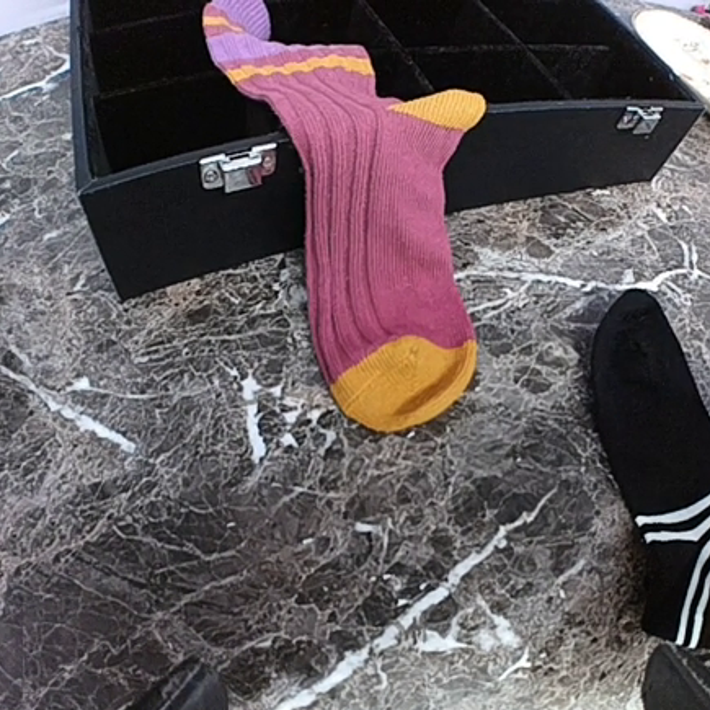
**Is the black divided box at pixel (188, 175) closer to the image's right edge than to its left edge?**
No

**If the camera pans left, does the sock at pixel (704, 542) leave the frame later or earlier than whatever is at the centre right now?**
Earlier

